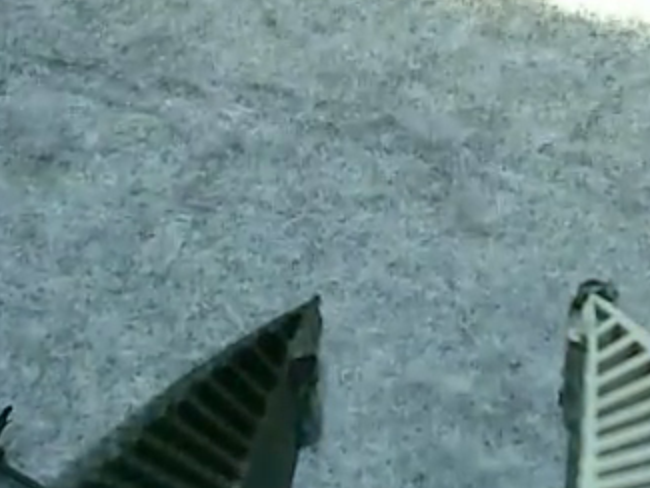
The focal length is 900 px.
Operator: Please report the distance between the lens and the surface at (615, 285). Measure in millimeters.
Robot: 194 millimetres.
Operator: Please report the distance between the lens and the surface at (119, 311). Measure in millimeters.
Robot: 204 millimetres.
Operator: Please report the distance between the lens and the surface at (513, 485). Measure in millimeters.
Robot: 186 millimetres.
